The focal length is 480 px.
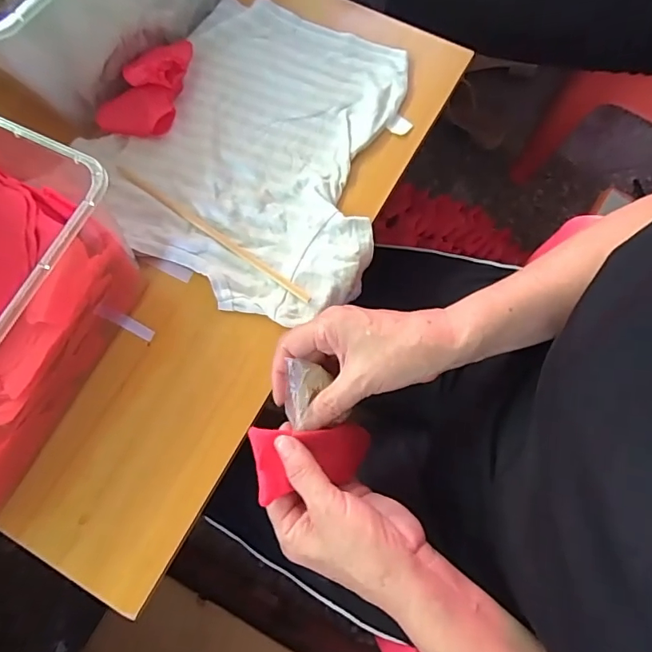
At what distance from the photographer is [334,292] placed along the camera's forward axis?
0.427 meters

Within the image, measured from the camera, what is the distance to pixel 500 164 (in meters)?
1.055

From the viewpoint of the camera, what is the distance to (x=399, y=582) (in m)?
0.283

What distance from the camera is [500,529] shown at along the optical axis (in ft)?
1.046

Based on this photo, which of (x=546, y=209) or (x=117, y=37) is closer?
(x=117, y=37)

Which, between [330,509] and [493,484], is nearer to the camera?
[330,509]

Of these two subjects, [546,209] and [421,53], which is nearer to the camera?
[421,53]

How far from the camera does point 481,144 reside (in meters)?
1.065

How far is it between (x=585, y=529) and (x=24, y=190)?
1.423 feet

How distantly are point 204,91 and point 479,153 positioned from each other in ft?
2.447

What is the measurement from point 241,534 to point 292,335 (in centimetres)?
21.7

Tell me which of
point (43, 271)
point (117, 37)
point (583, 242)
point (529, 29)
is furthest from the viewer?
point (529, 29)

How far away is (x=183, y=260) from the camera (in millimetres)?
432

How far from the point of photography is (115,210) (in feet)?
1.449

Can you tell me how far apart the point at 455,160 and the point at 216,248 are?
78.0 cm

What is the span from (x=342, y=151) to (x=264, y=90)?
0.353ft

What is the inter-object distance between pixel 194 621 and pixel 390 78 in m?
0.686

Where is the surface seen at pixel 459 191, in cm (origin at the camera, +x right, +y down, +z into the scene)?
(28.1, -28.5, 102.6)

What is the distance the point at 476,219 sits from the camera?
0.905m

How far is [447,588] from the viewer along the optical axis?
0.293 metres

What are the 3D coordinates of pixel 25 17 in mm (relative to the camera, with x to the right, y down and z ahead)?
(-211, -217, 341)

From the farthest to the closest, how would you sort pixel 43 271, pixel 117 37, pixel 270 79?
pixel 270 79 → pixel 117 37 → pixel 43 271

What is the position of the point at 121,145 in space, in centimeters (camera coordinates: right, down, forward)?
(-19.8, -17.4, 47.0)
